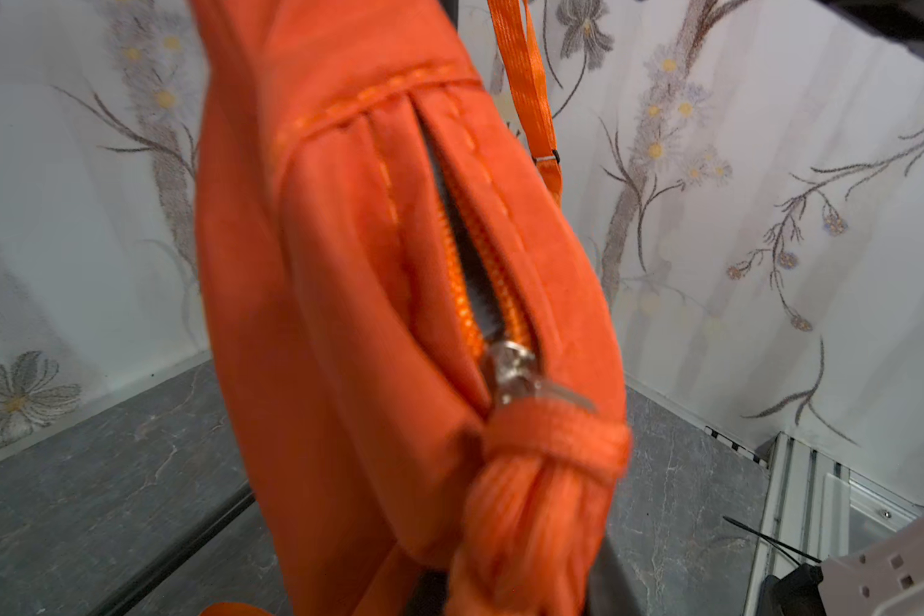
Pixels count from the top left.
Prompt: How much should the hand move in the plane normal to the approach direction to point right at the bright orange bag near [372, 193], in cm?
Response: Move the gripper 2.6 centimetres to the left and 6.7 centimetres up.

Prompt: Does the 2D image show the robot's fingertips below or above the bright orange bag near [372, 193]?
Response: The robot's fingertips appear below the bright orange bag near [372, 193] in the 2D image.

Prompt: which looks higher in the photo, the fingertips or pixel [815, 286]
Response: In the photo, pixel [815, 286] appears higher than the fingertips.

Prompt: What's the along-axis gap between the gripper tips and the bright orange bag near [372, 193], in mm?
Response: Looks like 7 millimetres.

